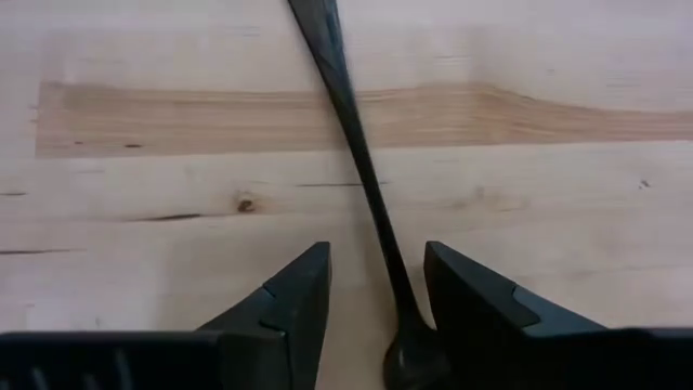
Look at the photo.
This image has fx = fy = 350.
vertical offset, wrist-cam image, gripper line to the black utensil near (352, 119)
up: 4.0cm
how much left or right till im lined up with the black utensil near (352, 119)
left: 0.9cm
